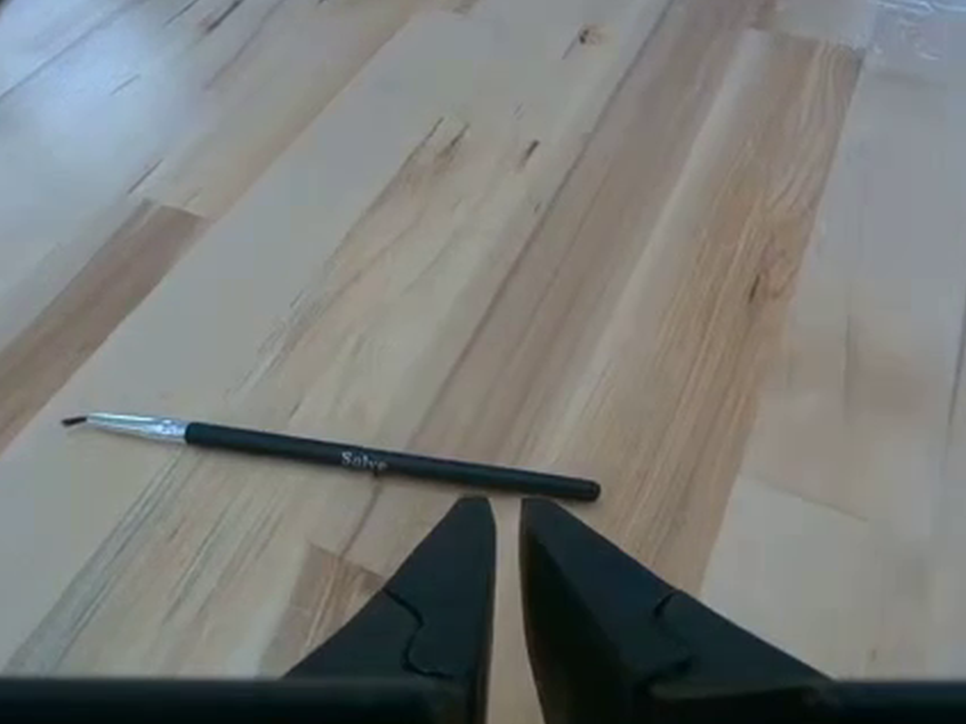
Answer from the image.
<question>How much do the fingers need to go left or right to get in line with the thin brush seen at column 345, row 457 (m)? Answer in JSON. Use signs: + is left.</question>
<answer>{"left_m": 0.03}</answer>
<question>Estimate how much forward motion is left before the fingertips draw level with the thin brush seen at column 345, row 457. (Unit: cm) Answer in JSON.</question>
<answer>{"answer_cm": 7}</answer>
